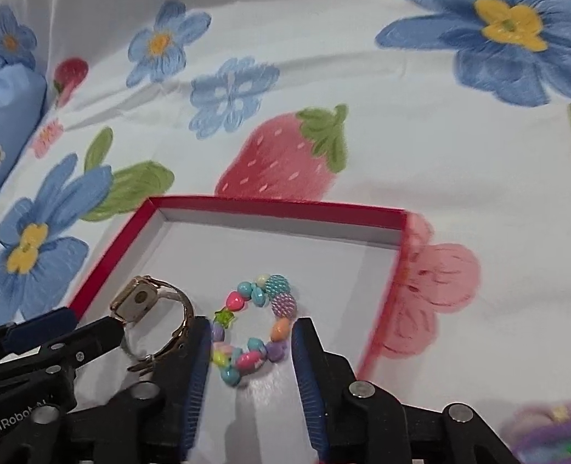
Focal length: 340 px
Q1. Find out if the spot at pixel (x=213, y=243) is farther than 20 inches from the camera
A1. nope

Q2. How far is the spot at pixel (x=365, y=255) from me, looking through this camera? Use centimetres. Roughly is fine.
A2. 18

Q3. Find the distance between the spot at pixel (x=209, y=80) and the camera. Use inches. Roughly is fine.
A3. 13

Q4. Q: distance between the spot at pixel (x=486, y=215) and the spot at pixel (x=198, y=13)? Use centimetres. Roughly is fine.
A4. 40

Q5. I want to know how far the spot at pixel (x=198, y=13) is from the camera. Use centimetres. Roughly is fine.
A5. 36

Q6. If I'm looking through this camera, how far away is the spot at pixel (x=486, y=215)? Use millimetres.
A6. 164

